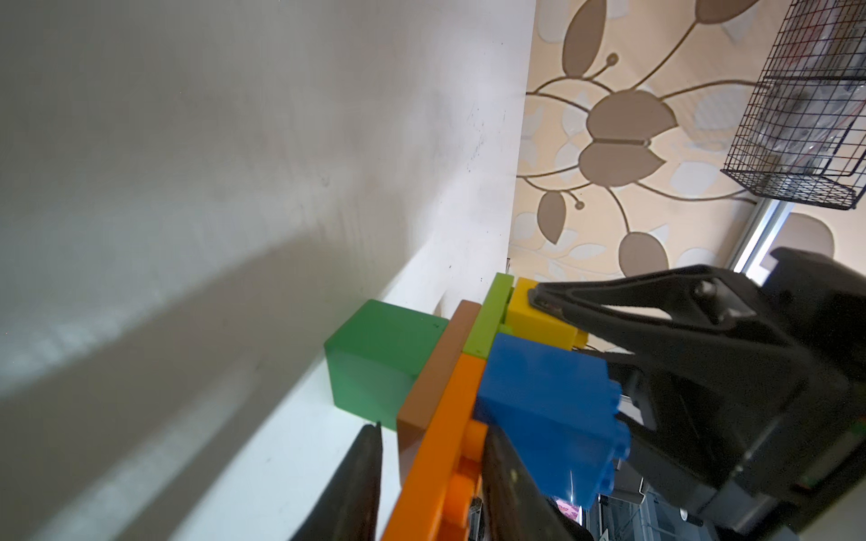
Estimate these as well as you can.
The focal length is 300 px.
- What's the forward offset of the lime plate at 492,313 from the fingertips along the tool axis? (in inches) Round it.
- 2 inches.
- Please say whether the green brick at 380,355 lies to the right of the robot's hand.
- No.
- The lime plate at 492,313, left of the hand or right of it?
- Right.
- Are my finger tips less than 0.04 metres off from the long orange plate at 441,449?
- Yes.
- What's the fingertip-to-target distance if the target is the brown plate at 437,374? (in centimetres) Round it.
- 2 centimetres.
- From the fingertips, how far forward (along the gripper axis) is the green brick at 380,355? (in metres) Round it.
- 0.02 metres.
